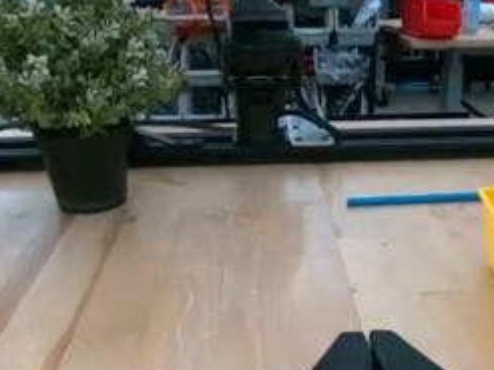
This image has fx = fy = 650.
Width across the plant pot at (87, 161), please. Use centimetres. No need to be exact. 7 centimetres
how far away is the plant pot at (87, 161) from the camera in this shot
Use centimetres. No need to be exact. 57 centimetres
